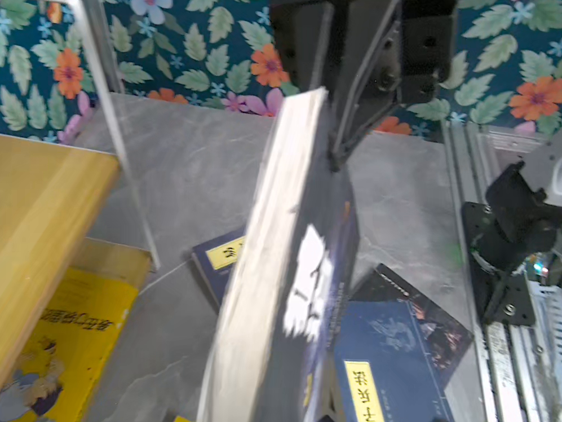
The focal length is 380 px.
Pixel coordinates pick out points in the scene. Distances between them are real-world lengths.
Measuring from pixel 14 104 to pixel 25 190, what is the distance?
348mm

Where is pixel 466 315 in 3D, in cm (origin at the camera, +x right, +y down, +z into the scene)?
(25.1, 13.6, 54.5)

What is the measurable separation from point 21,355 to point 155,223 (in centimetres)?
25.7

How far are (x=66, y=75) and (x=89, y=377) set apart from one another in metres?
0.565

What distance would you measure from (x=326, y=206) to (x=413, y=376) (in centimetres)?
34.4

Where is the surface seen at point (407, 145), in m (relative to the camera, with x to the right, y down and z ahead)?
(0.239, -0.118, 0.769)

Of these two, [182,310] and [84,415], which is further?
[182,310]

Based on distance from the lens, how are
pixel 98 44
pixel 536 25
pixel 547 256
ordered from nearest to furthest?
pixel 547 256 < pixel 536 25 < pixel 98 44

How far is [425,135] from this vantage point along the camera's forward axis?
85.3cm

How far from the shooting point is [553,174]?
45.1 cm

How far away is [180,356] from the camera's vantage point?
469 mm

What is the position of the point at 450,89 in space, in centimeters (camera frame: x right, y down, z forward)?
(32.0, -21.6, 77.3)

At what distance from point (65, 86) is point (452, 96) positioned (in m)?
0.758

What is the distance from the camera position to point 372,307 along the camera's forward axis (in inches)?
19.75

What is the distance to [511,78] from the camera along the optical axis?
2.431 ft

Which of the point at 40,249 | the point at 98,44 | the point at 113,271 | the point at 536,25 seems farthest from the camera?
the point at 98,44

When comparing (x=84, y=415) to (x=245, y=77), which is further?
(x=245, y=77)

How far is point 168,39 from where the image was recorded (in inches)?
30.53

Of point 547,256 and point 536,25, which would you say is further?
point 536,25

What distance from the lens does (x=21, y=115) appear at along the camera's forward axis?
609mm

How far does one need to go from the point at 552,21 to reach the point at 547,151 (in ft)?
1.091

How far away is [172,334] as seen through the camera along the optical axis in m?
0.486

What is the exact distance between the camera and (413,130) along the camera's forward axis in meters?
0.843
